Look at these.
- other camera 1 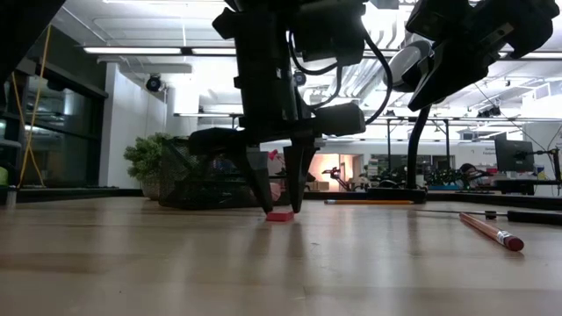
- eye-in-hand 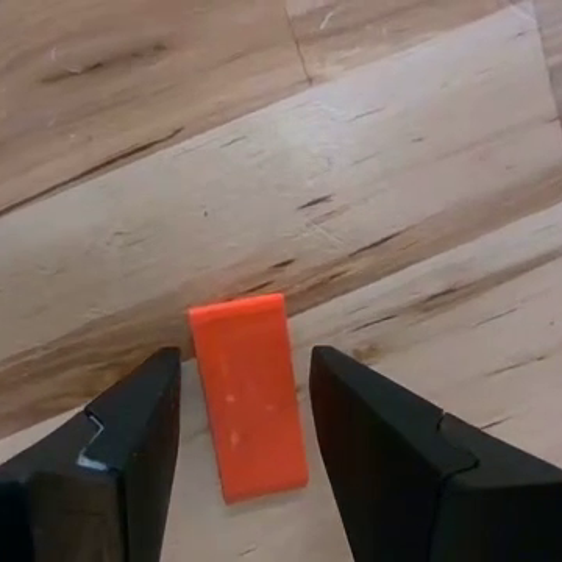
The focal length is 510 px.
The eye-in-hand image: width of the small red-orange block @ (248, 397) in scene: 2.0 cm
